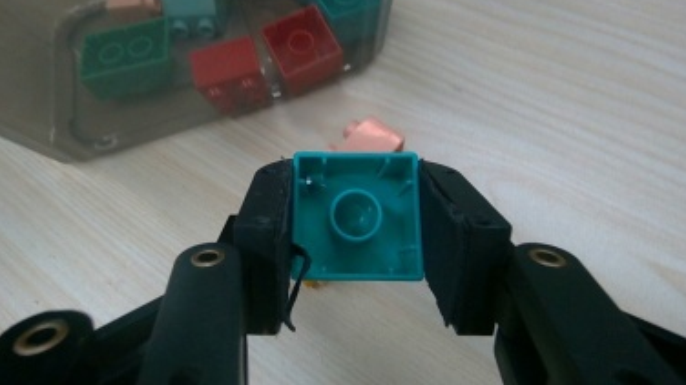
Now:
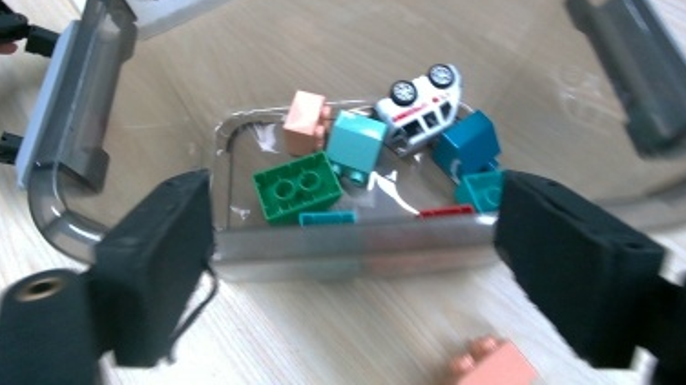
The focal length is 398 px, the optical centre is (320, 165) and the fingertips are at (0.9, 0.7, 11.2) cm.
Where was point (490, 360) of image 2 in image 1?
[350, 137]
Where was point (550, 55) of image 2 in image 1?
out of view
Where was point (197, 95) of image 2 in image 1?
[28, 5]
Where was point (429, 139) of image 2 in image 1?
out of view
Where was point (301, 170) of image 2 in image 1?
[133, 38]
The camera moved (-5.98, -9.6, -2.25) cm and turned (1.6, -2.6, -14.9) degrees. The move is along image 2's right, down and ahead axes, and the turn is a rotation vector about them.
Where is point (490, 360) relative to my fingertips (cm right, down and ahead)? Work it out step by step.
Same point in image 1: (350, 137)
Lens distortion: small
Corrected for the turn = (350, 137) rotated by (-1.6, 2.6, 14.9) degrees = (373, 159)
Shift in y = 159 - 360 = -201 px
Pixels from centre = 159 - 165 = -6 px
Depth = (focal length · move down - pixels from centre · move ahead) / shift = (398 · (-9.6) - (-6) · (-2.25)) / (-201) = (-3820.8 - 13.5) / (-201) = -3834.3 / (-201) = 19.1 cm
Right of the camera = (x - centre x) · depth / focal length = (490 - 320) · 19.1 / 398 = 8.2 cm
Down from the camera = (y - centre y) · depth / focal length = (360 - 165) · 19.1 / 398 = 9.4 cm
Offset = (right, down, depth) - fingertips = (8.2, 9.4, 19.1) - (0.9, 0.7, 11.2) = (7.3, 8.7, 7.9) cm
Would closing now pinch that exact spot? no
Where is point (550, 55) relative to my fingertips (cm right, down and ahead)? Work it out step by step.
Same point in image 1: out of view, so can't triangulate
Depth ≈ 21.3 cm
Right of the camera = (x - centre x) · depth / focal length = (550 - 320) · 21.3 / 398 = 12.3 cm
Down from the camera = (y - centre y) · depth / focal length = (55 - 165) · 21.3 / 398 = -5.9 cm
Offset = (right, down, depth) - fingertips = (12.3, -5.9, 21.3) - (0.9, 0.7, 11.2) = (11.4, -6.6, 10.1) cm
Would closing now pinch that exact spot? no
